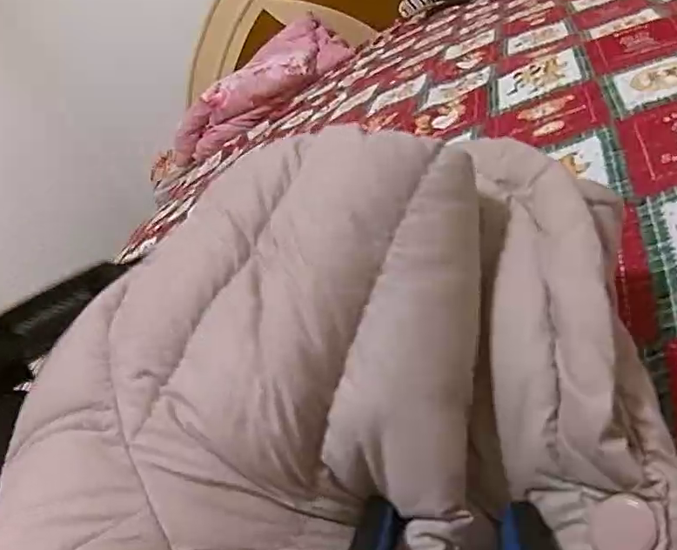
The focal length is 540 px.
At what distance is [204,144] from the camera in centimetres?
151.8

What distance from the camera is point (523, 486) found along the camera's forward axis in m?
0.10

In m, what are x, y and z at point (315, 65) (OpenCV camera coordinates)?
(-0.085, -0.582, 1.402)

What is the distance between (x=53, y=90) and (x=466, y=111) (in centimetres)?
236.5

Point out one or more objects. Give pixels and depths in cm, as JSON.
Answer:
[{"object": "jacket", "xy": [255, 358], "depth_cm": 11.6}, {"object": "round snap button", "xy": [625, 530], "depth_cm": 8.7}]

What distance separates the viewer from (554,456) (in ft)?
0.33

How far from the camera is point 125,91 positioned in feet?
6.82

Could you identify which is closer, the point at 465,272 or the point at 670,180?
the point at 465,272

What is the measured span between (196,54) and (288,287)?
79.75 inches

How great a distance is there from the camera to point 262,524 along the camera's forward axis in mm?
106

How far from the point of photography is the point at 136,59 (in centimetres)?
197.7

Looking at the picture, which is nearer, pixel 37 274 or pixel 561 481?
pixel 561 481

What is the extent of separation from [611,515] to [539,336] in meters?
0.04

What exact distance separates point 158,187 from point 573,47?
71.98 inches

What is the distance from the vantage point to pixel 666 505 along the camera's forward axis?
90mm

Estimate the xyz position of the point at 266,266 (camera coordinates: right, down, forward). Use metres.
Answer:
(-0.018, -0.002, 0.132)

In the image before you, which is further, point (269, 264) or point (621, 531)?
point (269, 264)

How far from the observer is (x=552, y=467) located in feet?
0.33
